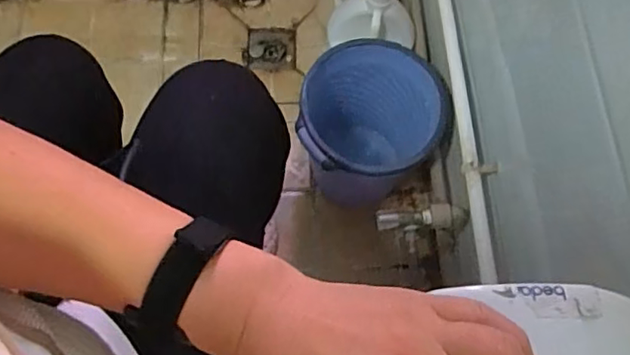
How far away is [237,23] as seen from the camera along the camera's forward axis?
123.4 centimetres

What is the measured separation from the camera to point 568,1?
0.933 metres

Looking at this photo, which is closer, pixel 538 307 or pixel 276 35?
pixel 538 307

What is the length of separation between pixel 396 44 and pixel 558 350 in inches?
27.74

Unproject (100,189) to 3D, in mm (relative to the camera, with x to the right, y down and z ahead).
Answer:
(-112, 6, 307)

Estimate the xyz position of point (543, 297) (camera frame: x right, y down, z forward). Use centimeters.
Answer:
(11.7, 6.1, 30.0)

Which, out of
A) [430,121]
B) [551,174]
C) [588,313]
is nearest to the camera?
[588,313]

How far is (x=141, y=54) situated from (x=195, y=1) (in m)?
0.174

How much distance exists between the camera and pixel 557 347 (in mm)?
291

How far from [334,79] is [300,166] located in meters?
0.214

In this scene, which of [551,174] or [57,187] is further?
[551,174]

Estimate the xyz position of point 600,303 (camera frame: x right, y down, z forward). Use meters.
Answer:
(0.144, 0.064, 0.298)

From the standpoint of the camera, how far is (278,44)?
1231mm

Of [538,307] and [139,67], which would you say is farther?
[139,67]

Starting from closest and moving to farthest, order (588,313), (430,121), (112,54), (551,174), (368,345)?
(368,345)
(588,313)
(551,174)
(430,121)
(112,54)

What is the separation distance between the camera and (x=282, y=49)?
1227mm

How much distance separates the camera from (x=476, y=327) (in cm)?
26.4

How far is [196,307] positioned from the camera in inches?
11.26

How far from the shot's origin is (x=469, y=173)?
75.5 centimetres

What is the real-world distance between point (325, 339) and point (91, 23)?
3.401 ft

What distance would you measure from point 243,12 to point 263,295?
1.031 metres

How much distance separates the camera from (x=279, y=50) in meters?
1.226

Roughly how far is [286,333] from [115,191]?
0.118 m
